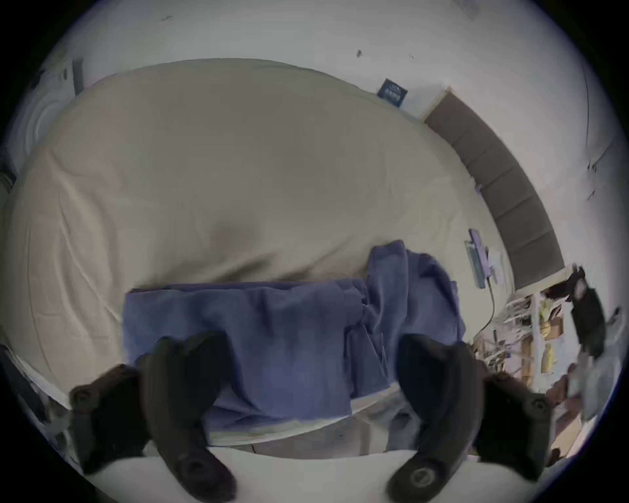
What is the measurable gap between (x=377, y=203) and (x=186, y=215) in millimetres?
294

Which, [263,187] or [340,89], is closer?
[263,187]

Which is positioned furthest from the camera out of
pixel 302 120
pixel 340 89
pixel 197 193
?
pixel 340 89

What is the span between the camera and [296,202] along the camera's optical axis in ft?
0.781

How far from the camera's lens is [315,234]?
23.3cm

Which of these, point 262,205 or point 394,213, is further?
point 394,213

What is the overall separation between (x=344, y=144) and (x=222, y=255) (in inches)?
12.78

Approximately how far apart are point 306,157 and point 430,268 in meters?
0.271

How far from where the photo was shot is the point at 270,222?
212 millimetres

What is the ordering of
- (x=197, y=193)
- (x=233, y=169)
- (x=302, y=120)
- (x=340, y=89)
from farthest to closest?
(x=340, y=89) > (x=302, y=120) > (x=233, y=169) > (x=197, y=193)

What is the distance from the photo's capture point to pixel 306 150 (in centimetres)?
28.7

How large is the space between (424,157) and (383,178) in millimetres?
365

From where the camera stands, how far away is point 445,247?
38.4cm

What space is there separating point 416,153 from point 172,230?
697mm

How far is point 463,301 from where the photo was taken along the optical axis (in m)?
0.350

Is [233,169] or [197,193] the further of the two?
[233,169]

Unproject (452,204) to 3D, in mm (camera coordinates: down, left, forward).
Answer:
(-162, -461, 498)

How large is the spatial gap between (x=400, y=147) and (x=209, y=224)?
57.0 cm

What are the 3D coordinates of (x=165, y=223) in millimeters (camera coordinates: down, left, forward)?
(-31, 162, 158)

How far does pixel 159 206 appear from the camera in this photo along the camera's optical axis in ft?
0.522

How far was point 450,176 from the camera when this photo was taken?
0.588 m

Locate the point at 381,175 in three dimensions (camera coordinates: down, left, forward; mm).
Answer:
(-163, -142, 357)

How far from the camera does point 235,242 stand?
7.34 inches
